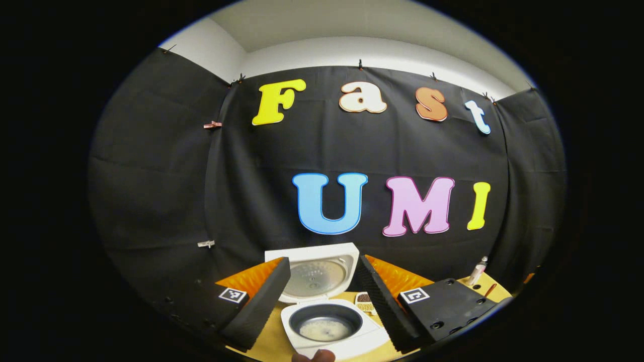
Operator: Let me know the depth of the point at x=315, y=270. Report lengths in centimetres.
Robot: The depth is 34.6 cm.
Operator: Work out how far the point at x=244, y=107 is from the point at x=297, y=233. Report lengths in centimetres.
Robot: Roughly 86.8 cm in a straight line.
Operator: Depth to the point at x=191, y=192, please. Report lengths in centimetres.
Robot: 62.0 cm from the camera.
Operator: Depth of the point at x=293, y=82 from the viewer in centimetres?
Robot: 76.1 cm from the camera.
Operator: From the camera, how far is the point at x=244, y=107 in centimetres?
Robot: About 79.3 cm from the camera.
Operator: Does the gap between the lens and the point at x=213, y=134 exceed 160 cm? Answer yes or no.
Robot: No
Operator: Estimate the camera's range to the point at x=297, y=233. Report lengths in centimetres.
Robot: It's roughly 69.9 cm from the lens.
